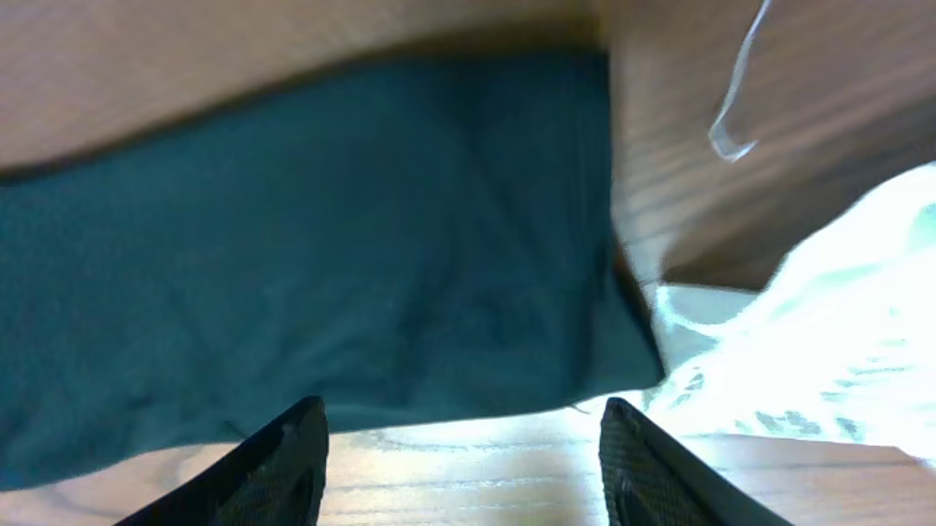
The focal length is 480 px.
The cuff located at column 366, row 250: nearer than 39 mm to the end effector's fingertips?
No
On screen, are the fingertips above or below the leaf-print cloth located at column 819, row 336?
Below
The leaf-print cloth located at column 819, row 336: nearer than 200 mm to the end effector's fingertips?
Yes
